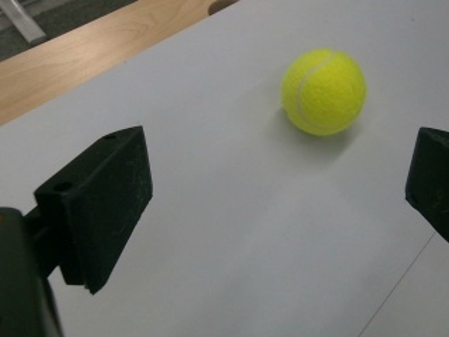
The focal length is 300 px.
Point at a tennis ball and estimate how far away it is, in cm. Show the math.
Pixel: (324, 87)
Opposite edges: (323, 49), (323, 135)
Span in the image = 135 - 49 = 86 px
Actual span ~ 6.3 cm
Depth = focal length * actual span / span in the image = 300 * 6.3 / 86 = 22.0 cm
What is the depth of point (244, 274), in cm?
20.0
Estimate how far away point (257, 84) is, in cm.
28.6
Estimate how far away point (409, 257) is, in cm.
21.4
